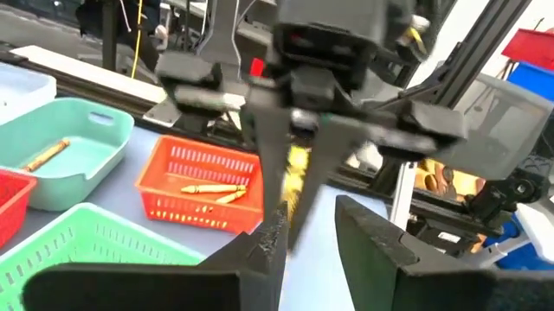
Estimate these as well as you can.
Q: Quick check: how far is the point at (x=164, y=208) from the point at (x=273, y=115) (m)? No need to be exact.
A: 0.22 m
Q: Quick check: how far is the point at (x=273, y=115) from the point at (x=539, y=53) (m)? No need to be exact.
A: 2.60 m
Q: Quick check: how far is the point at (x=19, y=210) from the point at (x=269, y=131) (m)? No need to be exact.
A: 0.26 m
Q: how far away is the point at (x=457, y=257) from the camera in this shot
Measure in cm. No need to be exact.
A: 59 cm
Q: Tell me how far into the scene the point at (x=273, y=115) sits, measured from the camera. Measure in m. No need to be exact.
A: 0.15 m
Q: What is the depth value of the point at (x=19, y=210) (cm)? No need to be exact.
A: 25 cm
